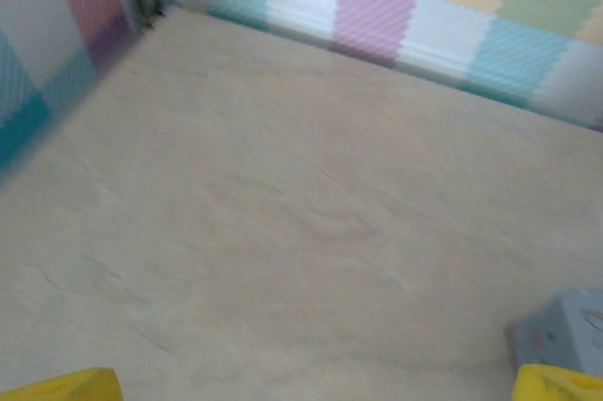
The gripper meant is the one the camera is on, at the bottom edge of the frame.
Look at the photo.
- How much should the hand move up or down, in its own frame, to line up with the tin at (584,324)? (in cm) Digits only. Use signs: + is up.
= -8.9
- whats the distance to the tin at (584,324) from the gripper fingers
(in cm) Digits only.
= 23.9
